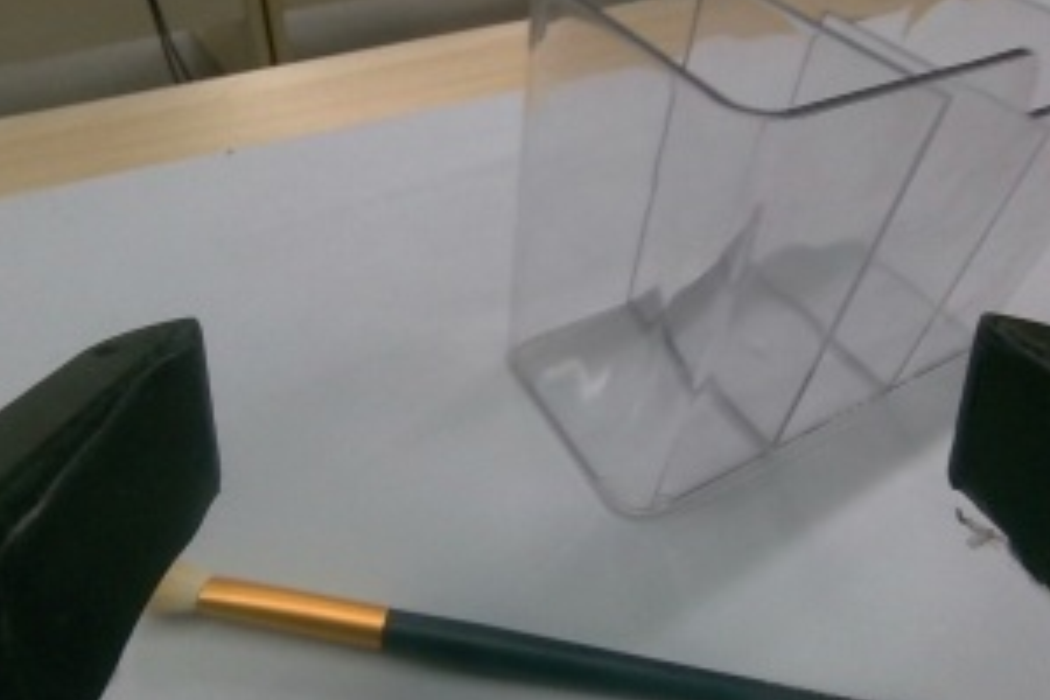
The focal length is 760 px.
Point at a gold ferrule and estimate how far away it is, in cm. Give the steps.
Position in the image: (344, 621)
Edge pixels: (202, 595), (384, 629)
Apparent size = √((384 − 202)² + (629 − 595)²) = 185 px
True size ≈ 3.6 cm
Depth = focal length × true size ÷ apparent size = 760 × 3.6 ÷ 185 = 14.8 cm
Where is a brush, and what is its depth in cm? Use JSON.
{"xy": [460, 645], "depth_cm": 14.2}
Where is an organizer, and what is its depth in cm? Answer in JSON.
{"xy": [824, 127], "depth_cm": 10.5}
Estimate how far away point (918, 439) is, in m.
0.189
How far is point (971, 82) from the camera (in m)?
0.116
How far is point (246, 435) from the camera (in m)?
0.177
